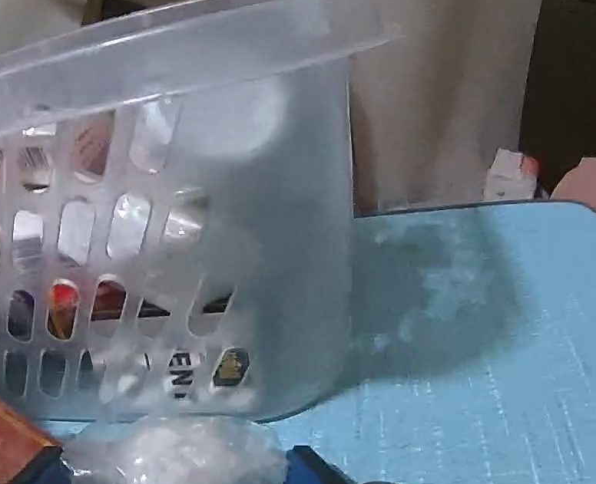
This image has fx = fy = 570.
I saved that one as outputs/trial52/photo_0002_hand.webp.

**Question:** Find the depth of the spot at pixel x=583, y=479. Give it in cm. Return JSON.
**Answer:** {"estimate_cm": 13.9}

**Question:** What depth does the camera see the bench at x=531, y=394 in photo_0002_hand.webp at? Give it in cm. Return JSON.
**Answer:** {"estimate_cm": 17.3}

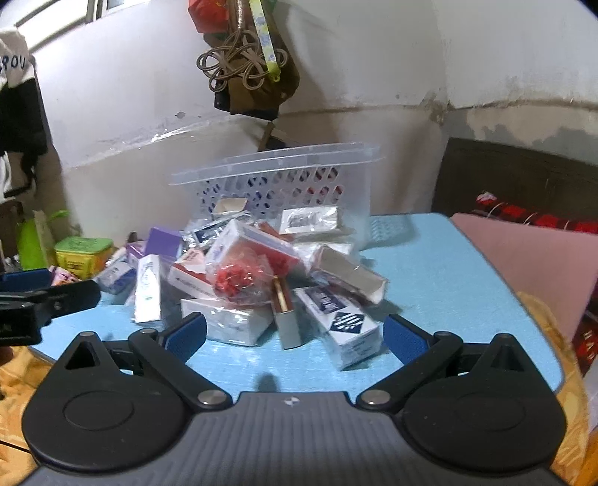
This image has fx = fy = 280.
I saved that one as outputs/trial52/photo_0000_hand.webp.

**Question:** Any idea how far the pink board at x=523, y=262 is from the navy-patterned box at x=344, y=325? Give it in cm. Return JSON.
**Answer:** {"estimate_cm": 66.3}

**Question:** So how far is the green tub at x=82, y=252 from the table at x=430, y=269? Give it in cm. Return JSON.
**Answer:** {"estimate_cm": 116.1}

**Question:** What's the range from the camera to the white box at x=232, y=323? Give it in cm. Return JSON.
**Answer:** {"estimate_cm": 20.4}

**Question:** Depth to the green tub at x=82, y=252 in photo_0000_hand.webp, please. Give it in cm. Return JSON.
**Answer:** {"estimate_cm": 86.8}

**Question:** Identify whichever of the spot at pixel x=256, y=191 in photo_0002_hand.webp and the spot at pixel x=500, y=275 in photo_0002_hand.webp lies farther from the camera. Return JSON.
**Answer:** {"estimate": "spot at pixel x=500, y=275 in photo_0002_hand.webp"}

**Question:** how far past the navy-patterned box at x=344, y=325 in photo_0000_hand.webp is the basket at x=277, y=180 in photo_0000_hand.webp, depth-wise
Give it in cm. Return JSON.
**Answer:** {"estimate_cm": 13.1}

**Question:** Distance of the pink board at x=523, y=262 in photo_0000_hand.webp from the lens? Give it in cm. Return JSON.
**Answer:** {"estimate_cm": 54.3}

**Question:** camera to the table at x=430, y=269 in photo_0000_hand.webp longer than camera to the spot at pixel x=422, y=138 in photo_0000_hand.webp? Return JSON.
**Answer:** {"estimate": false}

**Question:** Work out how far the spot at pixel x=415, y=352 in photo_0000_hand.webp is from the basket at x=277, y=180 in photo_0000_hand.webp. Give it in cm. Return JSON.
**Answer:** {"estimate_cm": 25.4}

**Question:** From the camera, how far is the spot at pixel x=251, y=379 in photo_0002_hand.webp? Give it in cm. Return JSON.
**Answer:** {"estimate_cm": 17.5}

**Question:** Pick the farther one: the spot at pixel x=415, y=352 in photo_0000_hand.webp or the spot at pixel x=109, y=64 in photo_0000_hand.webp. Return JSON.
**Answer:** {"estimate": "spot at pixel x=109, y=64 in photo_0000_hand.webp"}

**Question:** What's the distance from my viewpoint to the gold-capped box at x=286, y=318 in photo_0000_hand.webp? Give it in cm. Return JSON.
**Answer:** {"estimate_cm": 19.2}

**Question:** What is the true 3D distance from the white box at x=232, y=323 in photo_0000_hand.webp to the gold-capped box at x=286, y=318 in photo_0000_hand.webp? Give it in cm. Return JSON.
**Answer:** {"estimate_cm": 4.5}

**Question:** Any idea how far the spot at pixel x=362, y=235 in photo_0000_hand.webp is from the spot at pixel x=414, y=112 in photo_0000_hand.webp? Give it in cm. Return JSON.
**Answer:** {"estimate_cm": 103.5}

